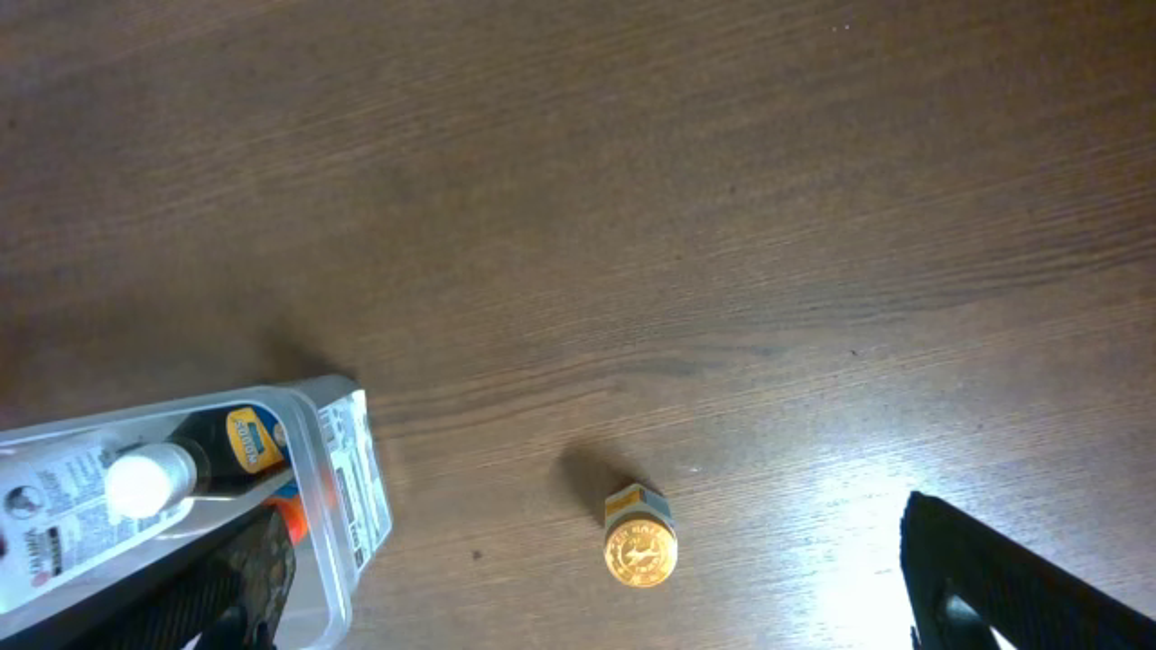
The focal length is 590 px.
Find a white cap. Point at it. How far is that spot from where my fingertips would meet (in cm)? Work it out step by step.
Where the fingertips would meet: pixel (571, 538), depth ≈ 9.5 cm
White cap: pixel (150, 479), depth ≈ 25.7 cm
Ahead = object depth - fingertip depth = 25.7 - 9.5 = 16.2 cm
Right of the fingertips ≈ -18.7 cm
Down from the fingertips ≈ 3.4 cm
Straight-line distance = √(ahead² + right² + down²) = √(16.2² + (-18.7)² + 3.4²) = 25.0 cm
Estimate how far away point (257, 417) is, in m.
0.314
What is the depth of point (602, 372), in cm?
35.8
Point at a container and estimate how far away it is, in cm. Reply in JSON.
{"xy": [315, 405], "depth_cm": 28.6}
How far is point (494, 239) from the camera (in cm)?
35.4
